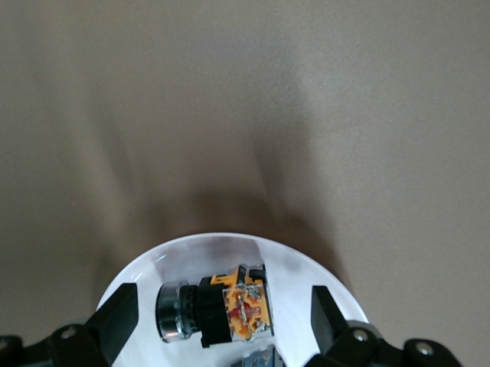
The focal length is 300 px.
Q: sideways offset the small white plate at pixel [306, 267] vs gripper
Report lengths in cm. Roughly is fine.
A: Right: 5 centimeters.
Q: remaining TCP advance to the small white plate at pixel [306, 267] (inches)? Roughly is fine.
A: 1 inch.
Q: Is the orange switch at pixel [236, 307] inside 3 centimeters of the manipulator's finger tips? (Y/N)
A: Y.
